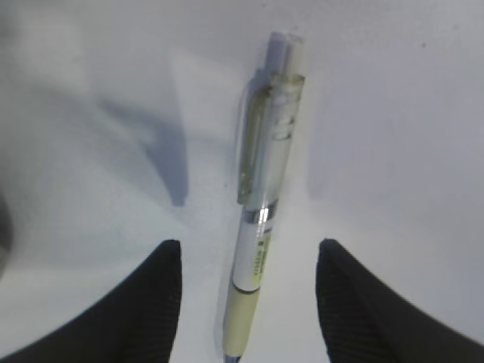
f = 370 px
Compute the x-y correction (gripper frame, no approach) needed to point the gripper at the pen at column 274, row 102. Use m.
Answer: 0.007 meters to the right, 0.052 meters up
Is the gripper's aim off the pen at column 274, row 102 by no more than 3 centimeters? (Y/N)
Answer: N
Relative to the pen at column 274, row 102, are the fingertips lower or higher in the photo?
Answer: lower
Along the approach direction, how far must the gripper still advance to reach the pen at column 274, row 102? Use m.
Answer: 0.009 meters
